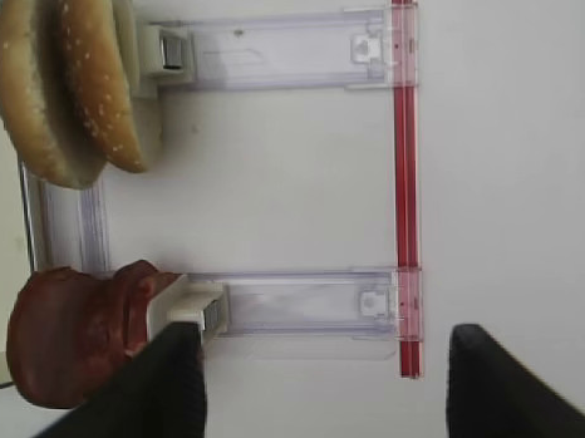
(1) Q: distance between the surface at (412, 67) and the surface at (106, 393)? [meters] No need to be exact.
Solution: Best guess: 0.24 m.
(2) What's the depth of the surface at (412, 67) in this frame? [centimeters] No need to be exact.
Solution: Estimated at 29 cm.
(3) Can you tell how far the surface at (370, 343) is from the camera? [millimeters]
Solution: Around 320 mm.
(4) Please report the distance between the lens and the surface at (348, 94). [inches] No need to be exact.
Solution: The depth is 12 in.
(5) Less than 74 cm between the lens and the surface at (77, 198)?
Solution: yes
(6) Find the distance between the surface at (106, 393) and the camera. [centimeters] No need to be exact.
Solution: 9 cm or so.
